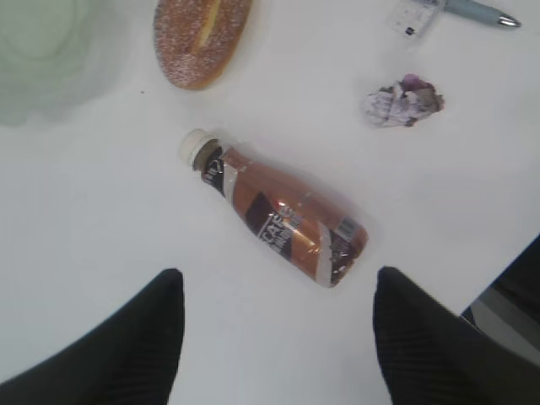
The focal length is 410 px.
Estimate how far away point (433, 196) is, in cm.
34.0
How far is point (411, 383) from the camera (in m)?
0.093
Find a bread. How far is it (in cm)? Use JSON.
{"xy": [197, 33], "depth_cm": 31.2}
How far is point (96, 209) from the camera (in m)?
0.415
